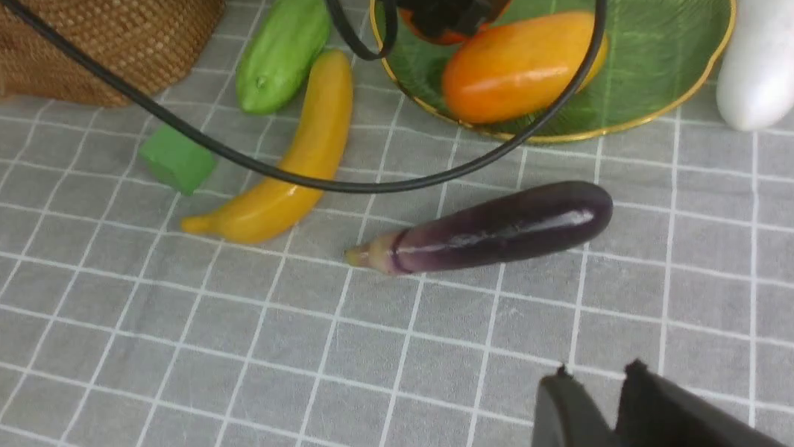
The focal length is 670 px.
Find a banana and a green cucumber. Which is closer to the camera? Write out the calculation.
Banana: at (264, 211), depth ~ 45.8 cm
Green cucumber: at (287, 43), depth ~ 51.1 cm
Depths: 45.8 < 51.1
Closer: banana
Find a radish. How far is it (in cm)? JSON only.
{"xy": [757, 72], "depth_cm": 43.3}
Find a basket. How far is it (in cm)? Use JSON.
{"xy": [142, 23], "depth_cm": 49.7}
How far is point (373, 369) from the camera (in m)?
0.420
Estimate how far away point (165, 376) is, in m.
0.440
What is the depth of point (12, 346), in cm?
46.9
